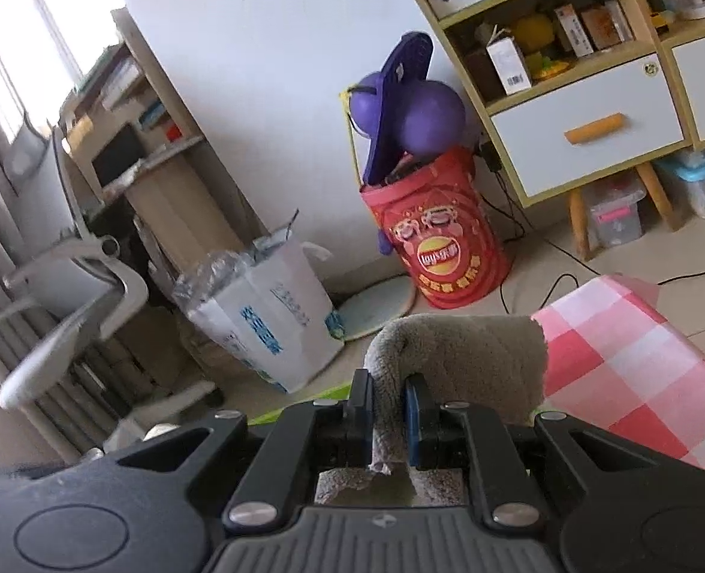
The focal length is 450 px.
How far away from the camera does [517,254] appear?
3.526 ft

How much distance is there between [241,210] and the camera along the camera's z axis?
4.791 feet

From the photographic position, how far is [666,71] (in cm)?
60.3

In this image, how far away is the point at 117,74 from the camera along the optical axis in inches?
48.83

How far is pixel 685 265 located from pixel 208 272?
113.1cm

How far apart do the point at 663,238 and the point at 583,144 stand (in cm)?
29.9

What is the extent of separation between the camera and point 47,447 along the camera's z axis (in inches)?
55.40

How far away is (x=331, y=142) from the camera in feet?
3.888

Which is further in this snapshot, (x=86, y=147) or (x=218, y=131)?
(x=86, y=147)

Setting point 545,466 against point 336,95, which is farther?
point 336,95

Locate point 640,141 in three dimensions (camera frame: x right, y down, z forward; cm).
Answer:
(54.9, -28.0, 69.6)

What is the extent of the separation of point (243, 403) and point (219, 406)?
120 millimetres

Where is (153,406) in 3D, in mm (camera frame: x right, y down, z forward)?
(-623, 371, 1263)

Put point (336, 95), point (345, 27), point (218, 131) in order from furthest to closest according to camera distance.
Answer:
point (218, 131)
point (336, 95)
point (345, 27)

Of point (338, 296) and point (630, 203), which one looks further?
point (338, 296)

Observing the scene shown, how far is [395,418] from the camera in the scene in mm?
121

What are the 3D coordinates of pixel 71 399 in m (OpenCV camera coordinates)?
(-1.065, 0.426, 1.407)

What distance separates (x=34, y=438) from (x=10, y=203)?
947mm

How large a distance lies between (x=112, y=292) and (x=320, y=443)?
1.214 meters

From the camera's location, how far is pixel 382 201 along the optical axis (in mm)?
985

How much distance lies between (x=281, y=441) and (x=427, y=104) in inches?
34.52

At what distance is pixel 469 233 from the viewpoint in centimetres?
98.9

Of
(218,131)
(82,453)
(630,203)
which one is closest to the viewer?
(630,203)
